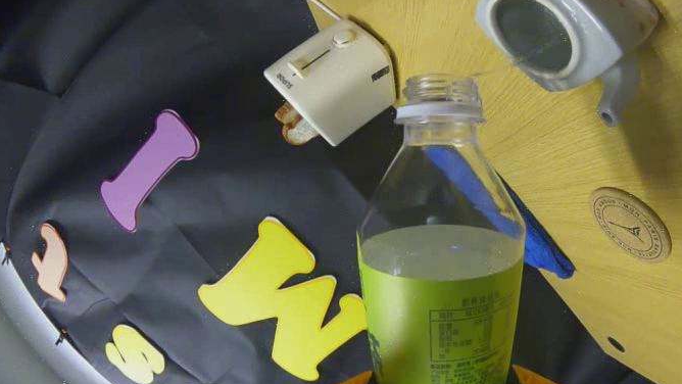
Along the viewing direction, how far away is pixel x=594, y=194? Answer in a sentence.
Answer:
By my estimate, pixel x=594, y=194 is 8.9 inches from the camera.
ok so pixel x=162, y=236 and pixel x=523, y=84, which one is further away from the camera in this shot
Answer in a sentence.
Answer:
Between pixel x=162, y=236 and pixel x=523, y=84, the object deeper in the scene is pixel x=162, y=236.
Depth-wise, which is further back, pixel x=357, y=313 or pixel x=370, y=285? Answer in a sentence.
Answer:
Comparing pixel x=357, y=313 with pixel x=370, y=285, the object at greater depth is pixel x=357, y=313.
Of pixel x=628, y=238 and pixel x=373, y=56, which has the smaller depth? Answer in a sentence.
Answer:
Depth-wise, of pixel x=628, y=238 and pixel x=373, y=56, the nearer is pixel x=628, y=238.
